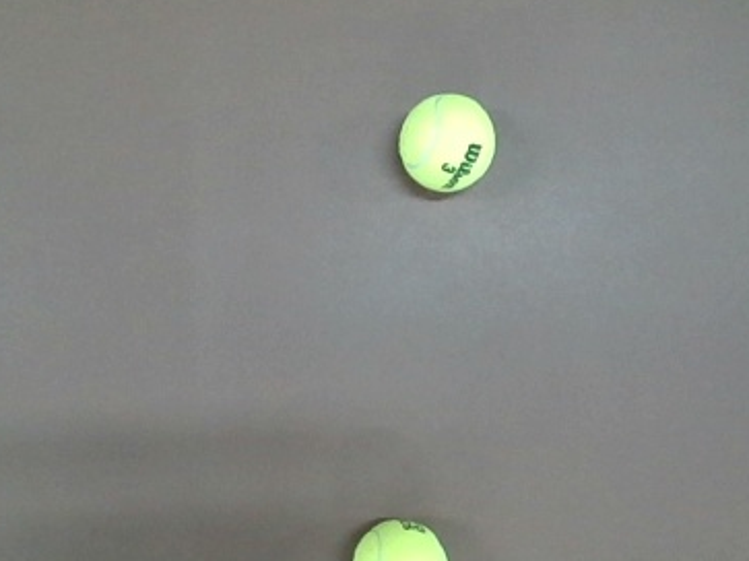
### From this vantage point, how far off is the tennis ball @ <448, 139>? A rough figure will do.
55 cm

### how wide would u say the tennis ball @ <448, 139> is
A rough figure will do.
7 cm

